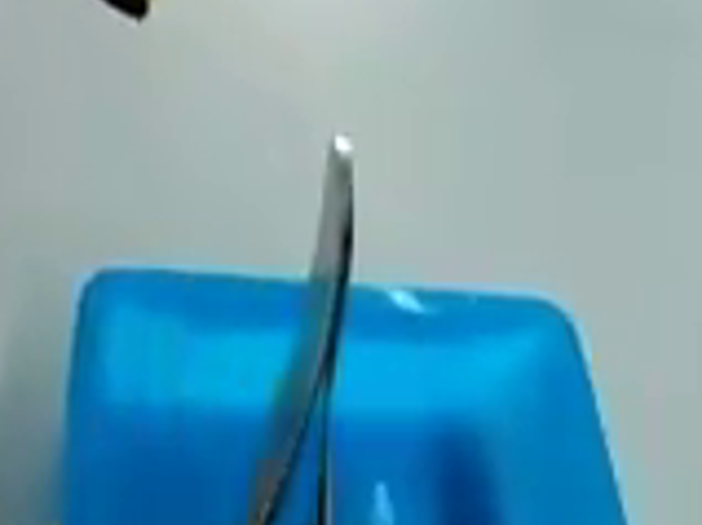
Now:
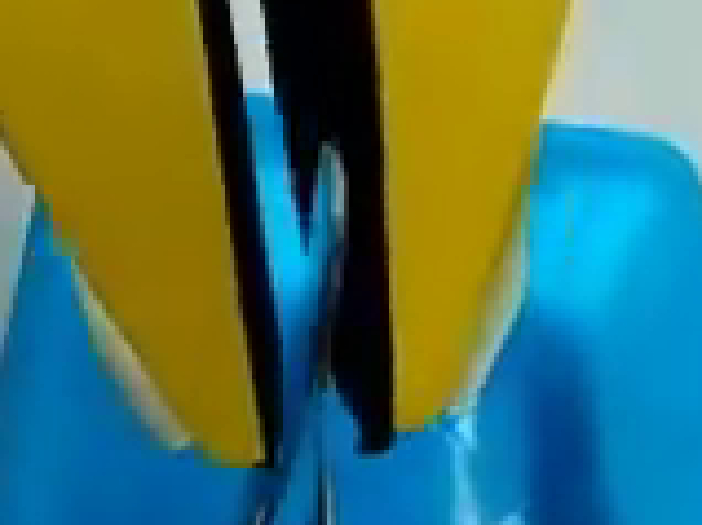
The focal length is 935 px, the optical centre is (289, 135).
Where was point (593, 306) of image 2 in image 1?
[489, 409]
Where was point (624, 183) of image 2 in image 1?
[516, 327]
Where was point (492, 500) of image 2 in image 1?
out of view
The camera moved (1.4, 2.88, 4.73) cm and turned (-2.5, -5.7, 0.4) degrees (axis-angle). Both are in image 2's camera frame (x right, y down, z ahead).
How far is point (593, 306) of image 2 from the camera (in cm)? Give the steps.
In image 1: (489, 409)
Lens distortion: too large to triangulate
Depth ≈ 18.9 cm
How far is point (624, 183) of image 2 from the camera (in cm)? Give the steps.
In image 1: (516, 327)
Lens distortion: too large to triangulate
Depth ≈ 17.6 cm
